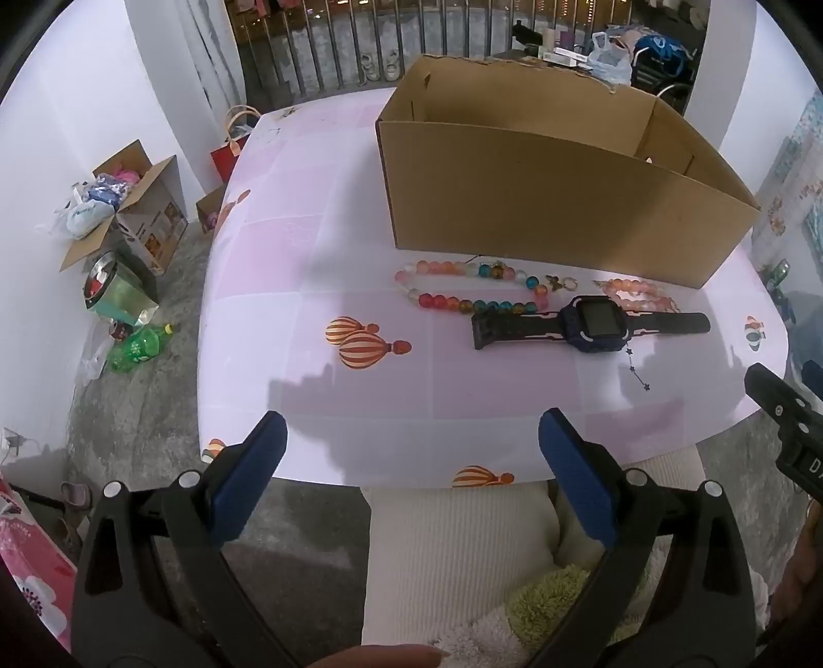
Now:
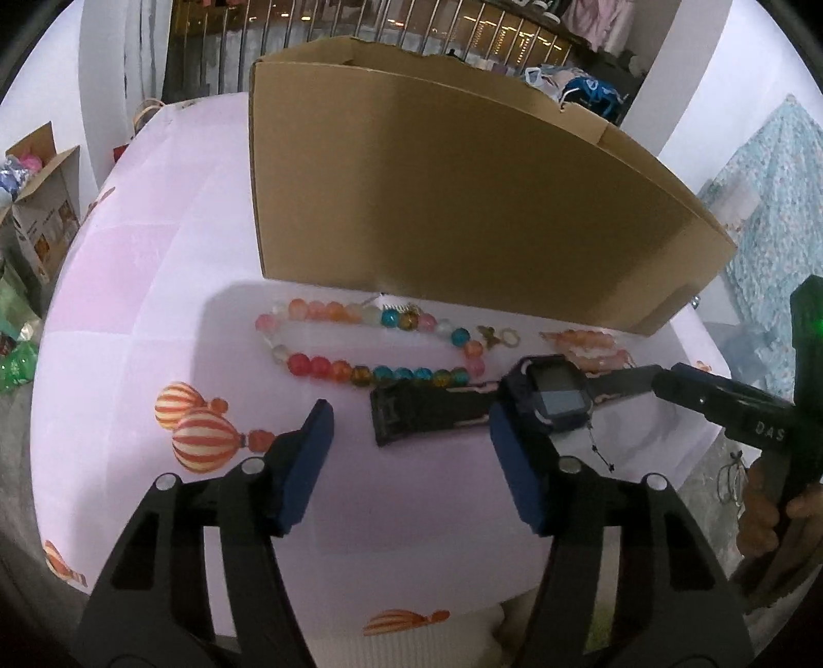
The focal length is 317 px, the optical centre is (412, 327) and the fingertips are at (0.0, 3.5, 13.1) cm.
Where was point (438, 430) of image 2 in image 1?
[514, 340]
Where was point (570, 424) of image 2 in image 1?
[608, 345]
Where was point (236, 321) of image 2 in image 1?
[380, 277]
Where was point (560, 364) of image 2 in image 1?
[604, 302]
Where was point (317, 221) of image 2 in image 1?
[431, 212]
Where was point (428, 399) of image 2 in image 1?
[508, 322]
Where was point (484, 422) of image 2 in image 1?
[546, 337]
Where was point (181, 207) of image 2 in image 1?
[319, 202]
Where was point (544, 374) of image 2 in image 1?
[590, 307]
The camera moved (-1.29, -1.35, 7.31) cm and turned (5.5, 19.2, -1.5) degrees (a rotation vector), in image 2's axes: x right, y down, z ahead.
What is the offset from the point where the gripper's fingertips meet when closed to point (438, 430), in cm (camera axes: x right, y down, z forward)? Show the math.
In image 1: (514, 340)
Lens distortion: small
Corrected for the turn = (514, 340) rotated by (-5.5, -19.2, 1.5) degrees = (404, 371)
Parallax in y = 371 − 430 = -59 px
Pixels from centre = 371 − 327 = 44 px
Depth = (focal length × move down − pixels from centre × move ahead) ÷ parallax = (317 × (-1.35) − 44 × 7.31) ÷ (-59) = (-427.95 − 321.64) ÷ (-59) = -749.59 ÷ (-59) = 12.7 cm
Right of the camera ≈ 1.1 cm
Down from the camera ≈ 4.3 cm
Offset = (right, down, depth) − fingertips = (1.1, 4.3, 12.7) − (0.0, 3.5, 13.1) = (1.1, 0.8, -0.4) cm
Is that point where the fingertips would close? yes
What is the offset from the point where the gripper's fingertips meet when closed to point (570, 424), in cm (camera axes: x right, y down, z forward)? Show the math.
In image 1: (608, 345)
Lens distortion: too large to triangulate
Estimated depth ≈ 13.1 cm
Right of the camera ≈ 7.4 cm
Down from the camera ≈ 4.6 cm
Offset = (right, down, depth) − fingertips = (7.4, 4.6, 13.1) − (0.0, 3.5, 13.1) = (7.4, 1.1, 0.0) cm
Is that point where the fingertips would close? no
